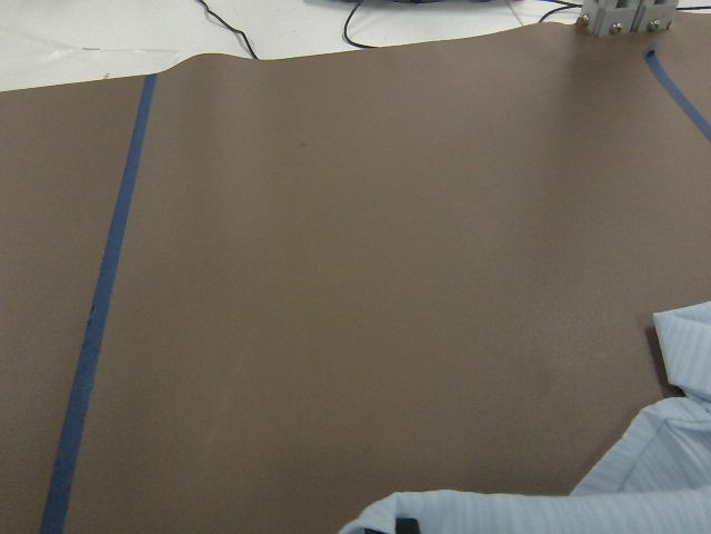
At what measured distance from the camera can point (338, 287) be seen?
0.29 meters

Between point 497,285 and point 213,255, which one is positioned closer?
point 497,285

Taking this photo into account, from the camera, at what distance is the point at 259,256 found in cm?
30.3

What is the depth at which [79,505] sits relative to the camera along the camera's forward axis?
22.1 centimetres

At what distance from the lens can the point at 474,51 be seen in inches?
16.83

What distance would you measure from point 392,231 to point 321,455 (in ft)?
0.45

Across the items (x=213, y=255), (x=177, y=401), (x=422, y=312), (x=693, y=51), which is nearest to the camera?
(x=177, y=401)

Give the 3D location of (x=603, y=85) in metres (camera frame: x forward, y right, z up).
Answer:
(0.391, 0.188, 0.140)

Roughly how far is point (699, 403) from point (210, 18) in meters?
0.72

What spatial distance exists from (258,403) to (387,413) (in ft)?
0.20

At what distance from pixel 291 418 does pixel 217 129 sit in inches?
9.15

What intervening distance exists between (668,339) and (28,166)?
1.356 feet

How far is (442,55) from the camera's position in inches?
16.79

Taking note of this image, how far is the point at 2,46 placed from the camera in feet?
2.25

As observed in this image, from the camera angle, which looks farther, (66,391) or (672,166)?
(672,166)

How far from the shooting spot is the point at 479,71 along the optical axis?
409 millimetres

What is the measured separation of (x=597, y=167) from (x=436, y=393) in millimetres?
194

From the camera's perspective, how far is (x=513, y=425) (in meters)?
0.23

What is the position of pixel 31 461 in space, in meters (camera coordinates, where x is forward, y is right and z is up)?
(0.234, -0.148, -0.087)

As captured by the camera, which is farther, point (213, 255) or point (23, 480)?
point (213, 255)

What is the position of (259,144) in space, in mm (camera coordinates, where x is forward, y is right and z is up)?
(367, -69, 89)

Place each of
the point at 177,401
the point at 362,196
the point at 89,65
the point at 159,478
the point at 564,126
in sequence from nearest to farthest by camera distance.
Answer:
the point at 159,478 → the point at 177,401 → the point at 362,196 → the point at 564,126 → the point at 89,65

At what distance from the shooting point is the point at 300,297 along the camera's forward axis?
0.930ft
